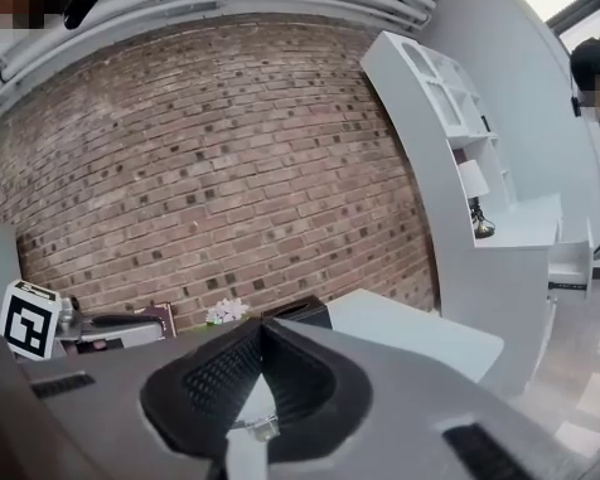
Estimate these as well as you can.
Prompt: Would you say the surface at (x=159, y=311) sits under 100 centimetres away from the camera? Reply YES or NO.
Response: YES

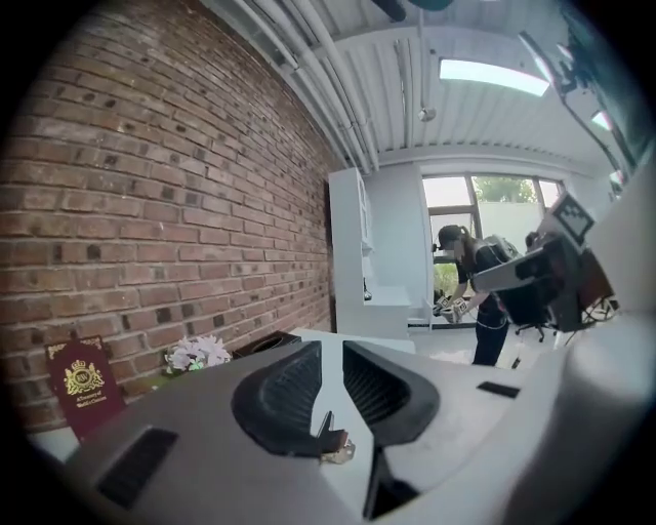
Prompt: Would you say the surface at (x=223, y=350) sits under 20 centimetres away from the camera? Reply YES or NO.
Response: NO

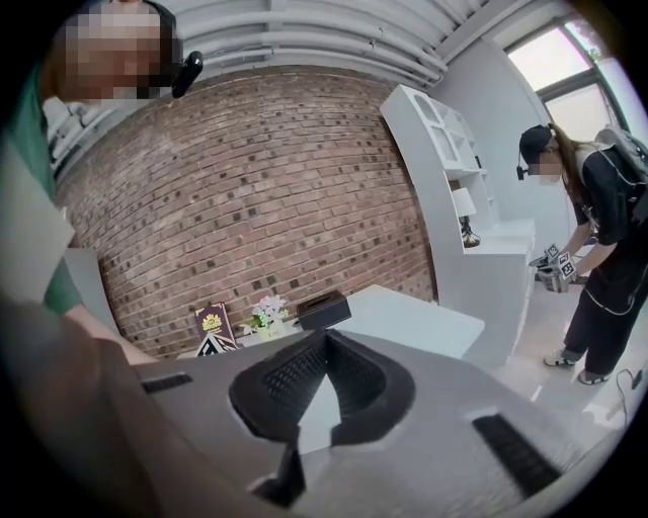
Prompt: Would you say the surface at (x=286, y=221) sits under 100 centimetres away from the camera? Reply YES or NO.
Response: YES

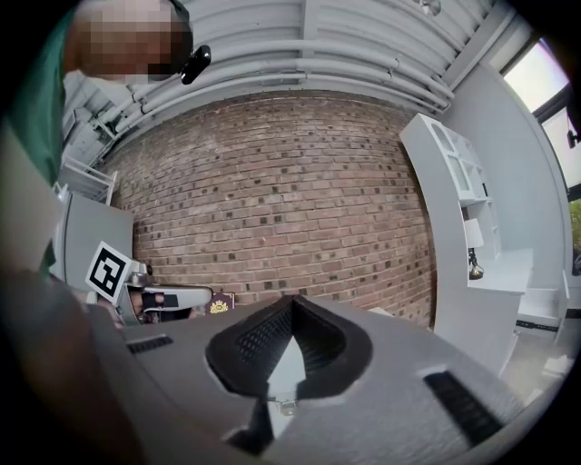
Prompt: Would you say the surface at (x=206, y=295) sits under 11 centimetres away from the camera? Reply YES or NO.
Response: NO

